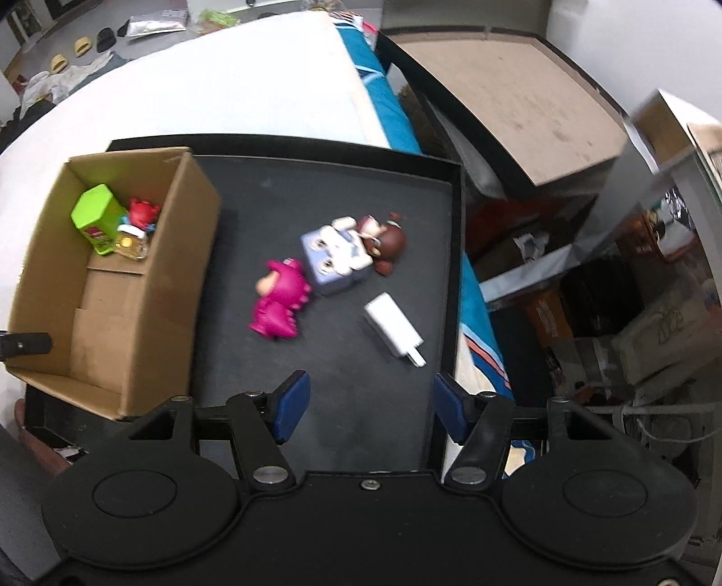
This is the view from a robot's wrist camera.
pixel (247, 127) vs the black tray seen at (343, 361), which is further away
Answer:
pixel (247, 127)
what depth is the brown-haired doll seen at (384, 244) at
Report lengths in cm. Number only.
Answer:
28.3
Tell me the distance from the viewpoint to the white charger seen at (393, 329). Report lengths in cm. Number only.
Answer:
25.9
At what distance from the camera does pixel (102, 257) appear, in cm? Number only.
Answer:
27.0
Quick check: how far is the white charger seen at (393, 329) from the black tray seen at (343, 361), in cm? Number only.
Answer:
5.6
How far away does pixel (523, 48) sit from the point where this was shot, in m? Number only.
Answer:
0.505
